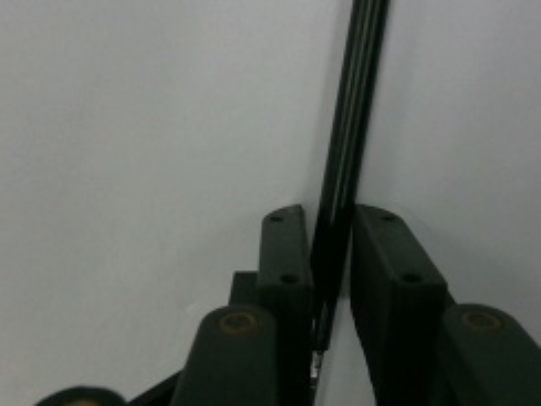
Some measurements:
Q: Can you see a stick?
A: yes
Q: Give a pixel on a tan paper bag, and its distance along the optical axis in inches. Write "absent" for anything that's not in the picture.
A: absent
